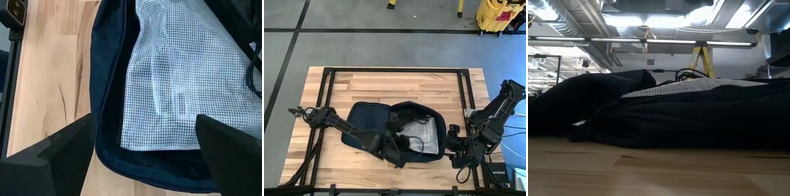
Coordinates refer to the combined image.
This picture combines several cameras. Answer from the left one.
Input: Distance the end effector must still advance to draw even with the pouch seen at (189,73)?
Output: For the fingertips to be even with the pouch seen at (189,73), the arm must advance 0.137m.
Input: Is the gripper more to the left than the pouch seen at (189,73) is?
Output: Yes
